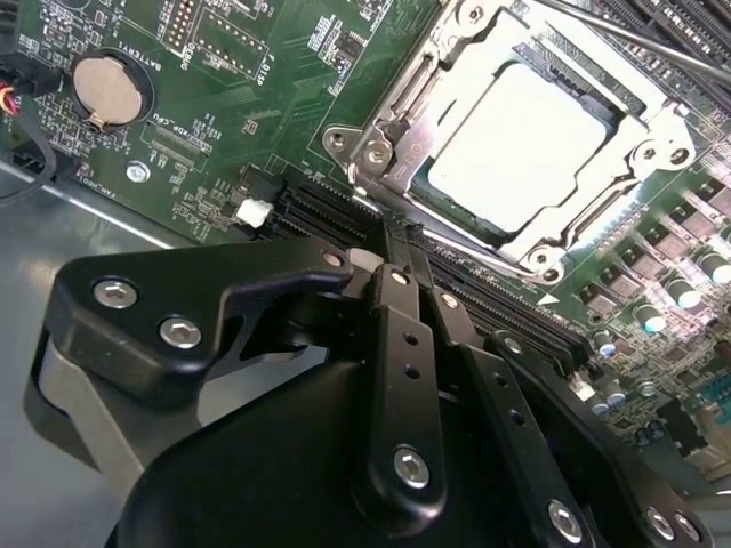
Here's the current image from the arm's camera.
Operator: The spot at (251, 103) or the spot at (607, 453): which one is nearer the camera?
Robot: It's the spot at (607, 453).
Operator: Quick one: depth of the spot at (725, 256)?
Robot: The depth is 6.4 inches.
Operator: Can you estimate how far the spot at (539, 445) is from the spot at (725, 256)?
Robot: Looks like 5.3 inches.
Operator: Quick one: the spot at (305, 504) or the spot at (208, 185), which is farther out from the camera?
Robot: I think the spot at (208, 185).
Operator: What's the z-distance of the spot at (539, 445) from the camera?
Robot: It's roughly 3.1 inches from the lens.
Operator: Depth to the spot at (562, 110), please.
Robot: Roughly 5.1 inches from the viewpoint.
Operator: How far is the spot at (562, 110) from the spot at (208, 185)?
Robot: Best guess: 4.5 inches.
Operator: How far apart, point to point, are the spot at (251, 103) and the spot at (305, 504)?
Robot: I'd say 4.7 inches.
